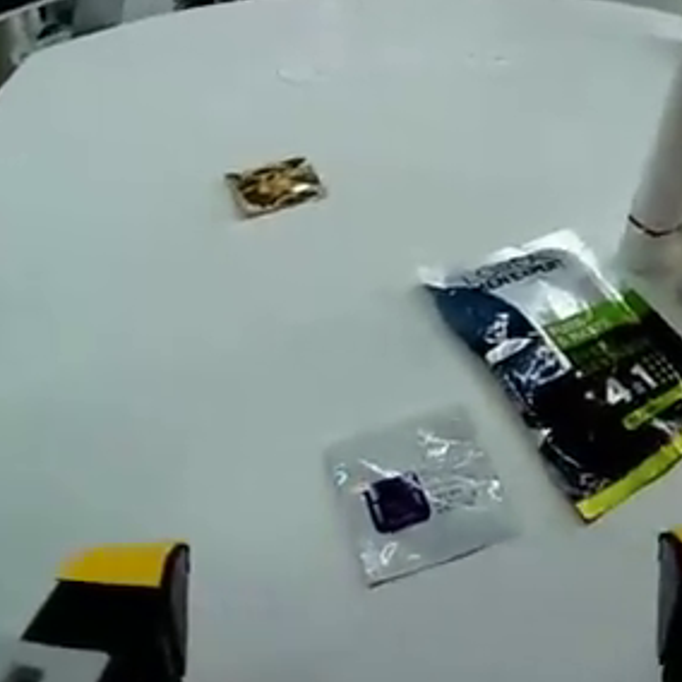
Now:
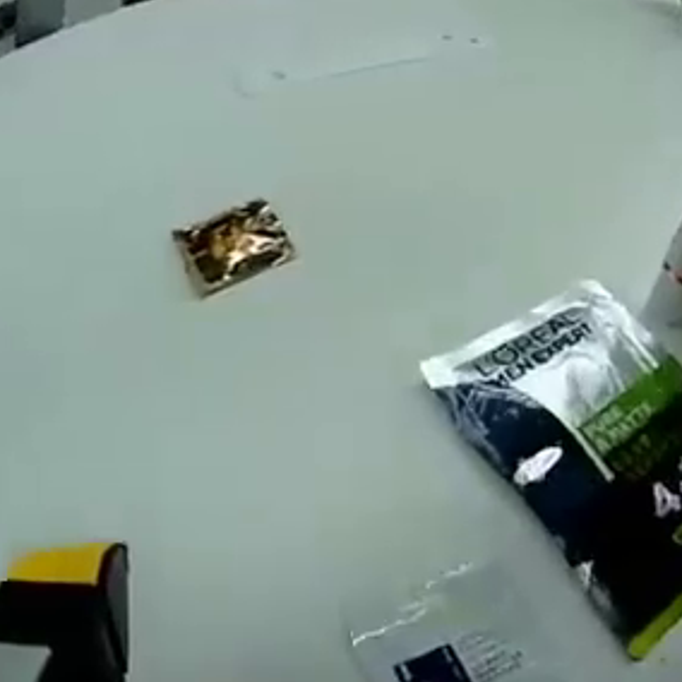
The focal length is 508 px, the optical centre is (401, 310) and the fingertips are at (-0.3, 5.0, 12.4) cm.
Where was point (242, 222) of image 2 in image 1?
[284, 171]
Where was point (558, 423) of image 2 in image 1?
[526, 321]
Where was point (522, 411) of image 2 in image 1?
[497, 310]
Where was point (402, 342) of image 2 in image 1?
[404, 259]
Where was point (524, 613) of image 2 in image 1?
[485, 466]
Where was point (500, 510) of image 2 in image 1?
[471, 381]
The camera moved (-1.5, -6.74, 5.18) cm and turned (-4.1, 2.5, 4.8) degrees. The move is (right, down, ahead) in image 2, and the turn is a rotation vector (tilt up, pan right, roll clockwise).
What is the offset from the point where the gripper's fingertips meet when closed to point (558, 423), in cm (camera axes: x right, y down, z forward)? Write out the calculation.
Same point in image 1: (526, 321)
Lens distortion: small
With the camera's turn undone = (526, 321) rotated by (4.1, -2.5, -4.8) degrees = (502, 275)
Shift in y = 275 - 423 = -148 px
Pixels from centre = 275 - 310 = -35 px
Depth = (focal length · move down - pixels from centre · move ahead) / shift = (508 · (-6.74) - (-35) · 5.18) / (-148) = (-3423.92 - (-181.3)) / (-148) = -3242.62 / (-148) = 21.9 cm
Right of the camera ≈ 7.1 cm
Down from the camera ≈ 5.1 cm
Offset = (right, down, depth) - fingertips = (7.1, 5.1, 21.9) - (-0.3, 5.0, 12.4) = (7.4, 0.1, 9.5) cm
If I closed now, would that point be between the fingertips? no
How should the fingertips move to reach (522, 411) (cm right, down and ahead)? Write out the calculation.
Same point in image 1: (497, 310)
Lens distortion: small
With the camera's turn undone = (497, 310) rotated by (4.1, -2.5, -4.8) degrees = (473, 267)
Shift in y = 267 - 411 = -144 px
Pixels from centre = 267 - 310 = -43 px
Depth = (focal length · move down - pixels from centre · move ahead) / shift = (508 · (-6.74) - (-43) · 5.18) / (-144) = (-3423.92 - (-222.74)) / (-144) = -3201.18 / (-144) = 22.2 cm
Right of the camera ≈ 5.5 cm
Down from the camera ≈ 4.6 cm
Offset = (right, down, depth) - fingertips = (5.5, 4.6, 22.2) - (-0.3, 5.0, 12.4) = (5.8, -0.4, 9.8) cm
If I closed now, would that point be between the fingertips? no
